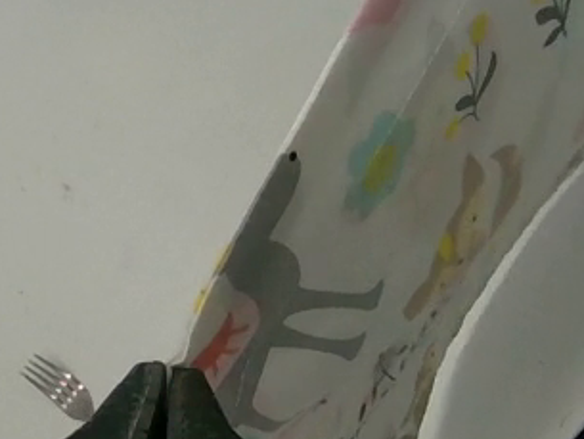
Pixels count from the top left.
If I drew a straight line from the point at (125, 200) to the point at (27, 2), how long would it be?
1: 9.9 cm
2: 21.6 cm
3: 47.1 cm
2
Let me know the depth of the point at (133, 321).
1: 36.2 cm
2: 56.7 cm
3: 14.7 cm
4: 23.1 cm
2
If I'm looking through this camera, how far away is the point at (94, 332)?
1: 14.6 cm
2: 57.4 cm
3: 113.7 cm
4: 29.0 cm
2
